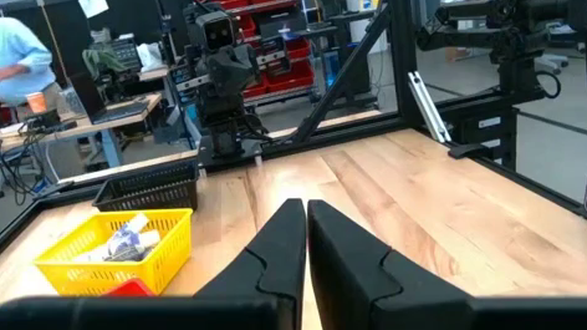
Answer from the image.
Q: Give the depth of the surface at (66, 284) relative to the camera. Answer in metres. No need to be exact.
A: 0.42 metres
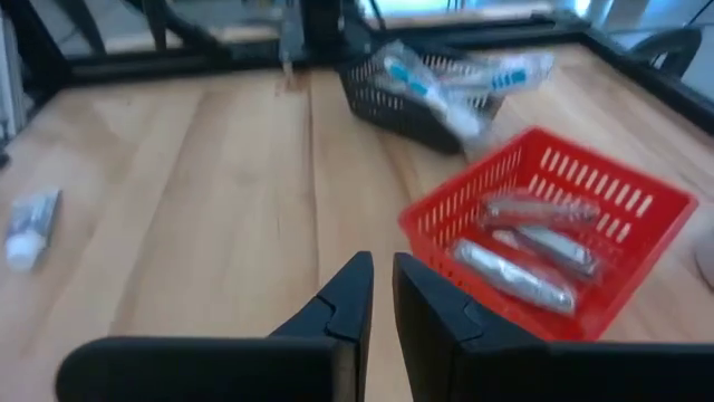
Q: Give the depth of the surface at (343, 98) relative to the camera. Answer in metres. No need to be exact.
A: 0.43 metres
